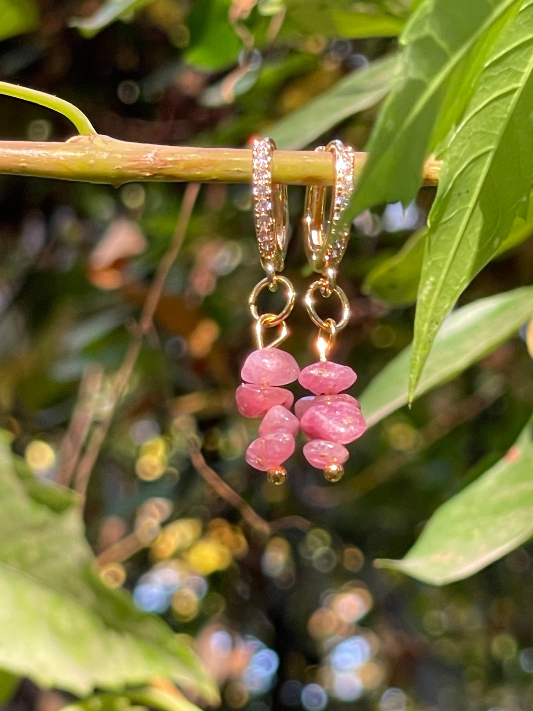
1. How far is the pink gemstone bead near (321, 400) from where the picture was taken? Use mm.
approx. 118 mm
2. What's the front-to-back distance from the earring near (269, 357) to the green leaf near (335, 104), relative to the camera? Use mm.
approx. 40 mm
3. What is the depth value of the gold jump ring near (328, 321)? Use mm.
approx. 119 mm
4. Estimate depth: the spot at (417, 106). Use mm.
approx. 93 mm
5. the spot at (464, 217) further than 42 mm from cam
yes
